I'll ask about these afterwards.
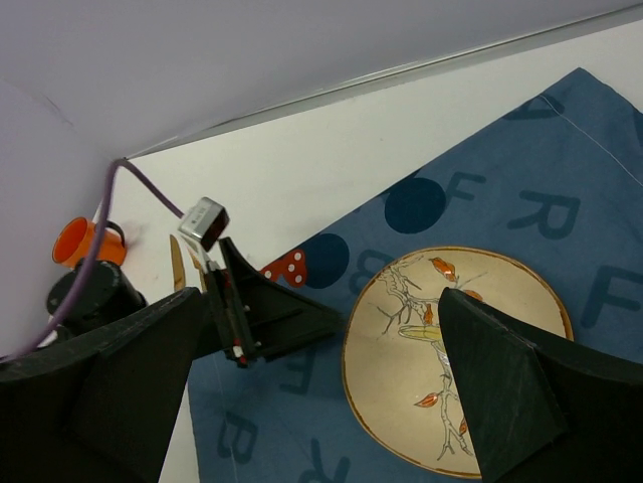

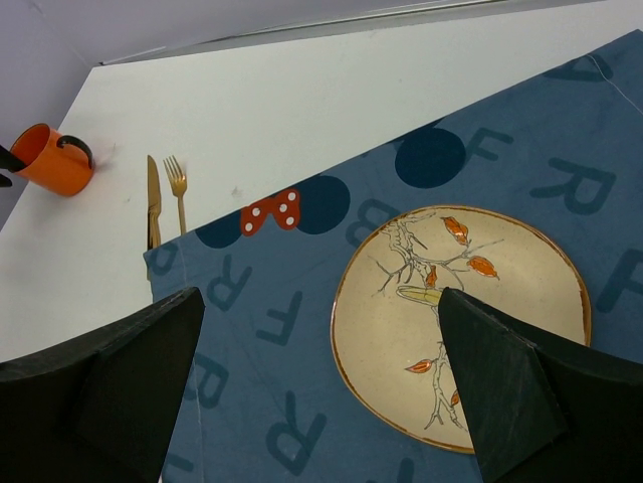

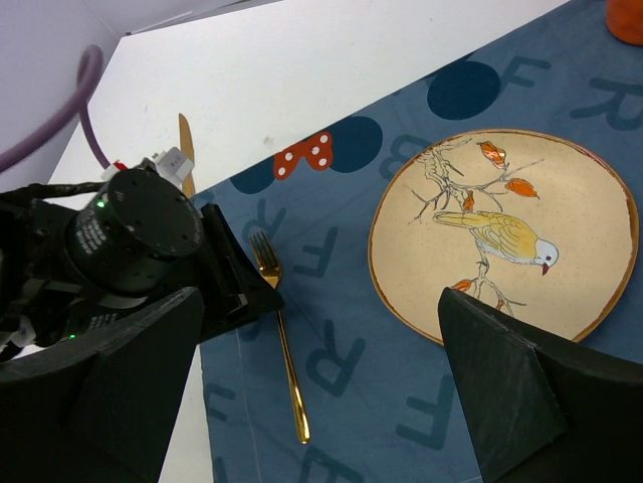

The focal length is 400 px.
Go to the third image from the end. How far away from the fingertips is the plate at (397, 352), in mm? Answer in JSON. {"result_mm": 260}
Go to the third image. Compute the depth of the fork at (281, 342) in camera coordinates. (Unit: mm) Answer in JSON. {"result_mm": 385}
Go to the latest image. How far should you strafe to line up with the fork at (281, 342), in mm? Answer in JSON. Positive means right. {"right_mm": -36}
